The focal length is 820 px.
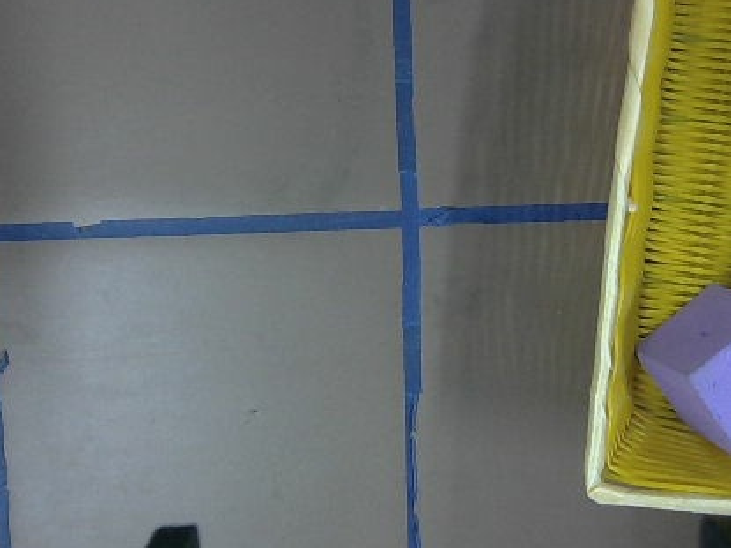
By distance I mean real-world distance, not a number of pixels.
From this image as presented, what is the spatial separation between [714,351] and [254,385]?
0.248m

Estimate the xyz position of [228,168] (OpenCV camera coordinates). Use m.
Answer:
(-0.077, -0.059, 0.456)

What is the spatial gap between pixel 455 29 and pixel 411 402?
0.697ft

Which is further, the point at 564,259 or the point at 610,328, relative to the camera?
the point at 564,259

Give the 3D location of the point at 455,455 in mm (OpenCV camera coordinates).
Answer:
(53, 106, 480)

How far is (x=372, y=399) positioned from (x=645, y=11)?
0.831 ft

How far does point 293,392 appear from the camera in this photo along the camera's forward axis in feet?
1.561

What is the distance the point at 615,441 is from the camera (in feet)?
1.371

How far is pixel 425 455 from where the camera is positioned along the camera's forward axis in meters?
0.480

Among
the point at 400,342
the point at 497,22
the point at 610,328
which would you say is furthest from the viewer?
the point at 400,342

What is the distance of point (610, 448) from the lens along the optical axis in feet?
1.348

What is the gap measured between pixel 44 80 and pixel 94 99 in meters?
0.029

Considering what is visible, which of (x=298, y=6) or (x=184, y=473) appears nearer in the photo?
(x=298, y=6)

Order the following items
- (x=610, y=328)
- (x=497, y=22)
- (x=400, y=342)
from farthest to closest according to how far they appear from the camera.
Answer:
(x=400, y=342)
(x=497, y=22)
(x=610, y=328)

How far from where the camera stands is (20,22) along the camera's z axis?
1.463 ft

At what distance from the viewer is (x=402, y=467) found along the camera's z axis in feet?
1.581

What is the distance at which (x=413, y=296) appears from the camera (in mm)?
466

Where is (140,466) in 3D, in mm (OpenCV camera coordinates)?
(-131, 112, 484)

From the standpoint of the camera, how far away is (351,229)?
46.1cm

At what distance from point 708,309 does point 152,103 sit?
0.321 metres

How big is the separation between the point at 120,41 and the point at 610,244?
281 millimetres

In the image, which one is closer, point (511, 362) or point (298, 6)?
point (298, 6)

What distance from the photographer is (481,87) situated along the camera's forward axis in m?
0.448
